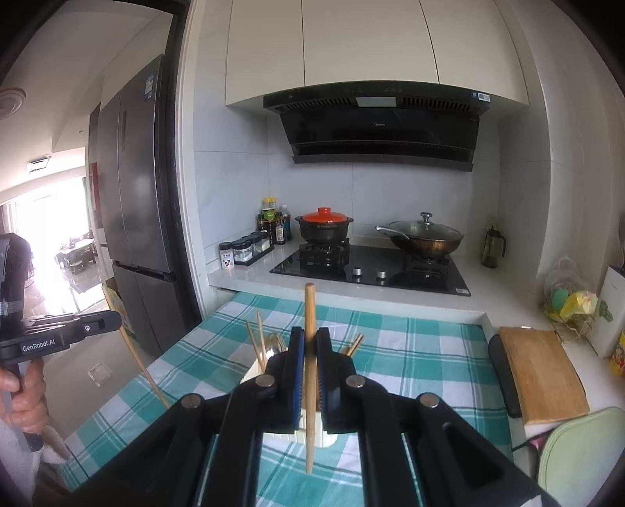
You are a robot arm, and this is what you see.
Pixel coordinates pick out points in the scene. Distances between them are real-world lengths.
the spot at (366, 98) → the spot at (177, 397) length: 1113 millimeters
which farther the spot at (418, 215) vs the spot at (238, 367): the spot at (418, 215)
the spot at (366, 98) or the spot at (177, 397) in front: the spot at (177, 397)
